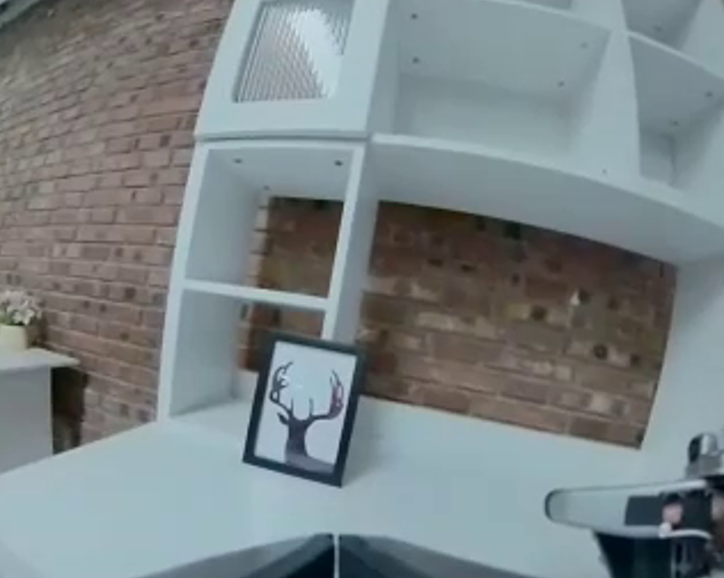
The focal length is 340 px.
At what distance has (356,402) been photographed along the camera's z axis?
46.0 centimetres

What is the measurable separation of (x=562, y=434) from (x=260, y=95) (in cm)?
95.8

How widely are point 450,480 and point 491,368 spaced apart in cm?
32.5

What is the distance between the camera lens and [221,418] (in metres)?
0.584

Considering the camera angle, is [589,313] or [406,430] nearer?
[406,430]

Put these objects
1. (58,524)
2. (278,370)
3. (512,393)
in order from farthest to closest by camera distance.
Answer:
(512,393) → (278,370) → (58,524)

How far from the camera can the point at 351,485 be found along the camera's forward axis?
0.444 m

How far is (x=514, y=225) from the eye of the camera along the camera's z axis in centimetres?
80.1

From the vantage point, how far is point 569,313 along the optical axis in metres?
0.762

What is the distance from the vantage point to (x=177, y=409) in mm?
547

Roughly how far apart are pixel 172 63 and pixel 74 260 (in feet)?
2.373

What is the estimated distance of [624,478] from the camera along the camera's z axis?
1.958 ft

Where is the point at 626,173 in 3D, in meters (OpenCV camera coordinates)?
(0.406, -0.195, 0.476)

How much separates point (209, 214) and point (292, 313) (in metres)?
0.327

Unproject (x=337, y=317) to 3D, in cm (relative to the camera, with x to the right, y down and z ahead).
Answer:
(-3.6, 4.2, 51.1)

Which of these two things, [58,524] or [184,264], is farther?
[184,264]

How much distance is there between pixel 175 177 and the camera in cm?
92.8

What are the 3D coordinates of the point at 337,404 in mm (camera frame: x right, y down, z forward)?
(-33, 161, 462)

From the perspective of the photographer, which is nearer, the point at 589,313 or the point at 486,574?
the point at 486,574

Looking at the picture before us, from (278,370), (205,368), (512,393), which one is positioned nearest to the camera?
(278,370)

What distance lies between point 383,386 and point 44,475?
2.214 feet

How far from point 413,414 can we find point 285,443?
0.330 m

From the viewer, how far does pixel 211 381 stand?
659mm
